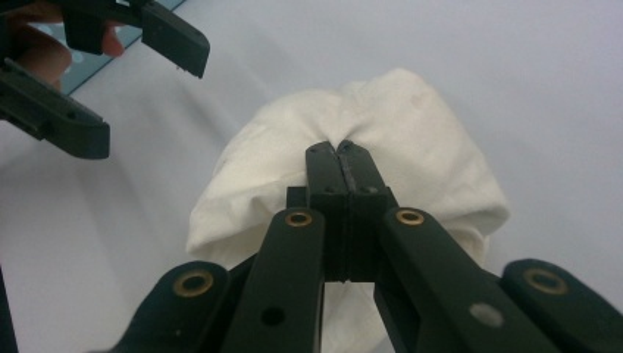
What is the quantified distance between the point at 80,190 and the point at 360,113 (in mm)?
248

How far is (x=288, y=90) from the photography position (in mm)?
245

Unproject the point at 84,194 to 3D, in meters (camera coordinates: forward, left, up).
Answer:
(0.259, 0.185, -0.015)

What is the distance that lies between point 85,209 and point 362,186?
0.253m

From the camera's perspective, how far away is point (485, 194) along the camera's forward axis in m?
0.118

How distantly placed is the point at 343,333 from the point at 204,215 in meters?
0.079

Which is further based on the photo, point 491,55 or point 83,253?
point 83,253

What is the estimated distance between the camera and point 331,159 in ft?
0.351

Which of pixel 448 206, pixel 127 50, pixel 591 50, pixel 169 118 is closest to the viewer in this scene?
pixel 448 206

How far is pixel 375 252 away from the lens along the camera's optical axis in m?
0.085

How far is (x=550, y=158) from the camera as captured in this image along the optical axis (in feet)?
0.569

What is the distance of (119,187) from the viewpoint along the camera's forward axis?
25.1cm

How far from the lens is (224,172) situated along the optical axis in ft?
0.426

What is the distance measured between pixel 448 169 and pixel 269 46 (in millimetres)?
203

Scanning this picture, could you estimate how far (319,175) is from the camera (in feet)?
0.310

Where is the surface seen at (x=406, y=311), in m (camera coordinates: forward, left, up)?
(0.070, -0.021, -0.029)

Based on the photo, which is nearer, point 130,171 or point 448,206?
point 448,206

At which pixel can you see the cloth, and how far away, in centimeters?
(397,138), 12.9 centimeters
